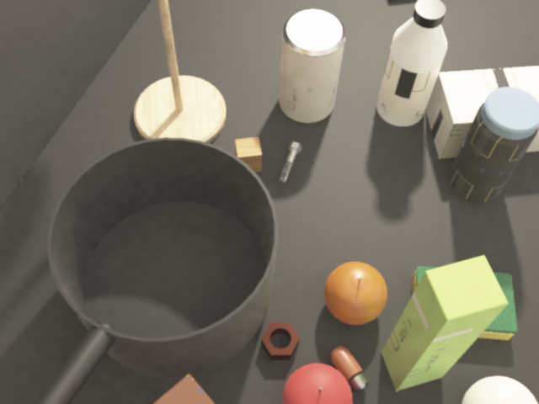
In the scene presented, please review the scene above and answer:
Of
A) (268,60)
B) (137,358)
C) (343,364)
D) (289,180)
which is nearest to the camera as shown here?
(137,358)

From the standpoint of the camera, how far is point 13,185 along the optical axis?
2.986ft

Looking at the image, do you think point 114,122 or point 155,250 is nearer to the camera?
point 155,250

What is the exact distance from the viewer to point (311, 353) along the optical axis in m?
0.644

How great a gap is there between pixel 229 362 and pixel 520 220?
13.79 inches

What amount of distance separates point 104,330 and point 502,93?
1.402 feet

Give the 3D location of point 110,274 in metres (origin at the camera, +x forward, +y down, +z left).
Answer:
(0.677, 0.074, 0.162)

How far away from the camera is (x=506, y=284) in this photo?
65.8 cm

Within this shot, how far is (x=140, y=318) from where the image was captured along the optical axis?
65.4 centimetres

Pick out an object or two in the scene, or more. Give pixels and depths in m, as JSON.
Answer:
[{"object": "plug", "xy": [349, 369], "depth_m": 0.619}, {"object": "can", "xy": [310, 65], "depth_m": 0.692}]

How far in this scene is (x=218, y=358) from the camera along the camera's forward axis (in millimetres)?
616

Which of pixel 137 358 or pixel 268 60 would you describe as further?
pixel 268 60

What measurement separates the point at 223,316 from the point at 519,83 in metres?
0.411

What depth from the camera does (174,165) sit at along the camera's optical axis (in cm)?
66.3

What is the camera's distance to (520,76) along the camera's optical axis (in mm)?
739

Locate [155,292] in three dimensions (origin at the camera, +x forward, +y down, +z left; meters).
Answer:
(0.668, 0.091, 0.115)

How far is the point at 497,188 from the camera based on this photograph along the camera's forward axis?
0.707 m

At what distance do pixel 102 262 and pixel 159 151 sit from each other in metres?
0.136
